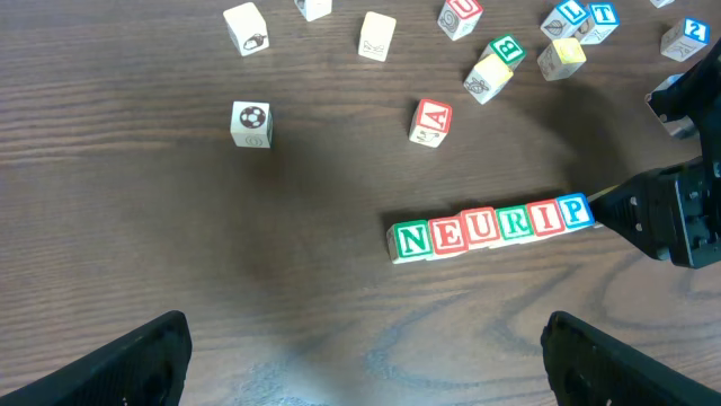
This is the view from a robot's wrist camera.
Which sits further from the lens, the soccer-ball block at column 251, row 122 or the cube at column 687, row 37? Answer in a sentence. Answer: The cube is deeper.
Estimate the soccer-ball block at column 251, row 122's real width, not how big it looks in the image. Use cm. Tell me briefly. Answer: Around 3.4 cm across.
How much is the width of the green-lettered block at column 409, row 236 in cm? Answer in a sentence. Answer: That'd be about 3.3 cm.
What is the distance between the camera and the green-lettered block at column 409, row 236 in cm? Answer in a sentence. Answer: That's 29.7 cm.
